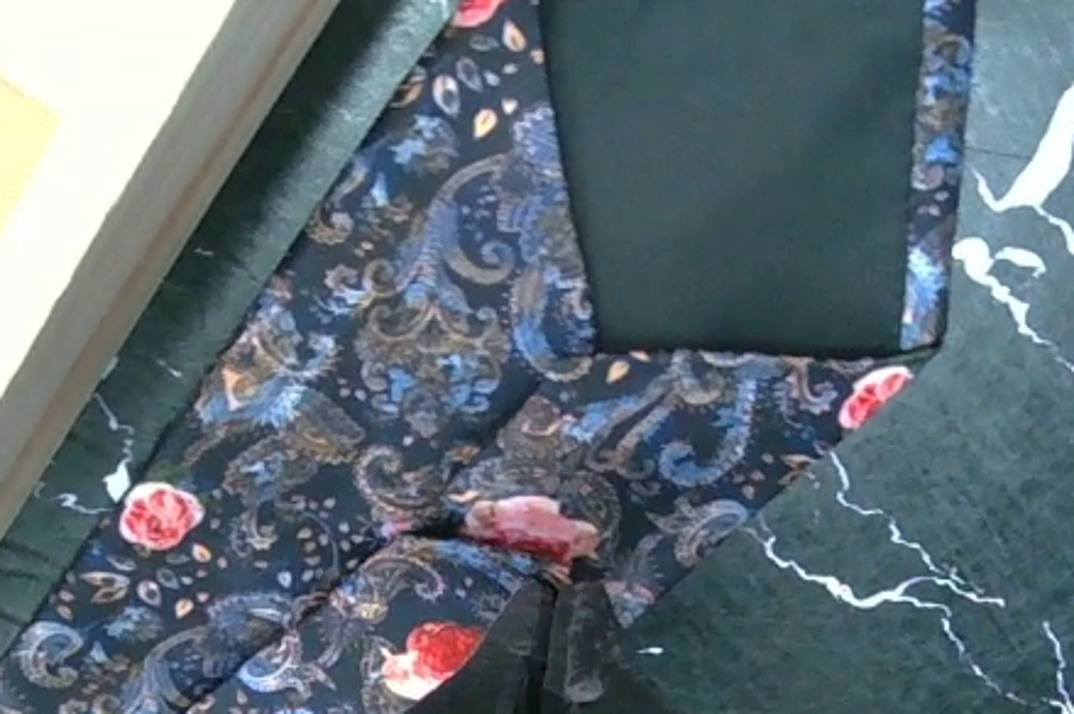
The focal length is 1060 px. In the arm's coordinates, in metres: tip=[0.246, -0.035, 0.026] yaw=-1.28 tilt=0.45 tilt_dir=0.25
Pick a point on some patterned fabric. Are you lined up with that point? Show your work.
Patterned fabric: pixel (417, 453)
Where the gripper would land: (556, 565)
Offset right in the picture ≈ -0.019 m
Offset up in the picture ≈ 0.019 m
Picture right, in the arm's axes = (cos(yaw), sin(yaw)) = (cos(-1.28), sin(-1.28)) = (0.287, -0.958)
Picture up, in the arm's axes = (-sin(yaw), cos(yaw)) = (0.958, 0.287)
Move = offset right · picture right + offset up · picture up = -0.019 · (0.287, -0.958) + 0.019 · (0.958, 0.287) = (0.013, 0.024) m
New position = tip + move = (0.246, -0.035) + (0.013, 0.024) = (0.259, -0.011) m
Length of the move = √(0.013² + 0.024²) = 0.027 m
Lined up (within 0.02 m)? 0.027 ≥ 0.02, so no
